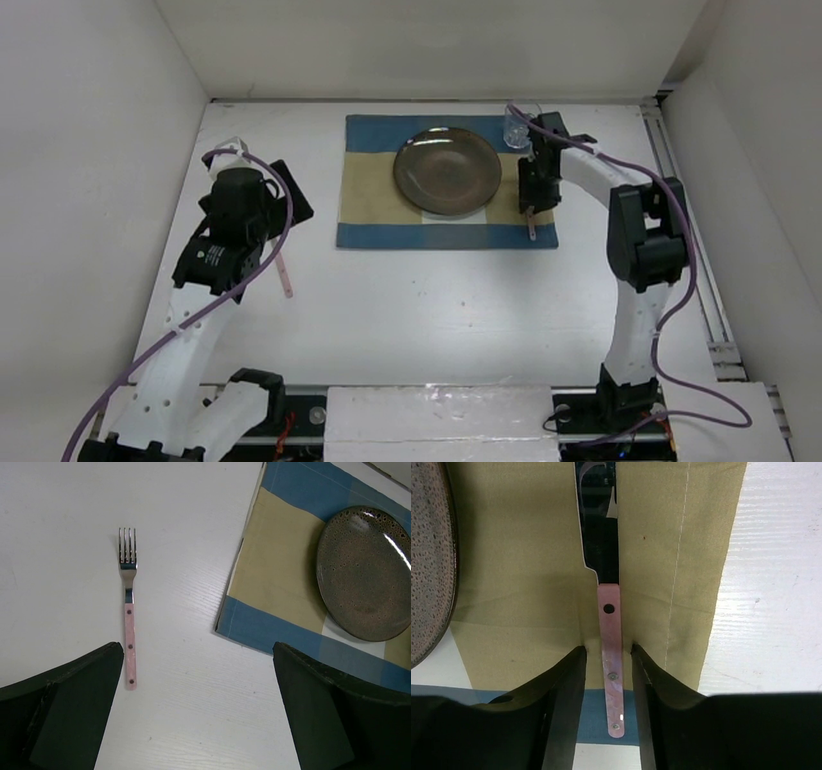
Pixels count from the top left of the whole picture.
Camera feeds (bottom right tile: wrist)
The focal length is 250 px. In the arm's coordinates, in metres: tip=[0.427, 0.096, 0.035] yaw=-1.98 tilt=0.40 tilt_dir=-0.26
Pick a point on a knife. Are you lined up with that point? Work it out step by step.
Knife: pixel (608, 622)
Going straight down, the gripper lands at: (608, 650)
Error right in the image ≈ 0.001 m
Error up in the image ≈ 0.019 m
Image right, in the arm's axes = (cos(yaw), sin(yaw)) = (cos(-1.98), sin(-1.98)) = (-0.398, -0.917)
Image up, in the arm's axes = (-sin(yaw), cos(yaw)) = (0.917, -0.398)
Move = error right × image right + error up × image up = 0.001 × (-0.398, -0.917) + 0.019 × (0.917, -0.398) = (0.017, -0.008) m
Goal = tip + move = (0.427, 0.096) + (0.017, -0.008) = (0.444, 0.088) m
Distance to move = √(0.017² + (-0.008)²) = 0.019 m
Lined up (within 0.02 m)? 0.019 < 0.02, so yes
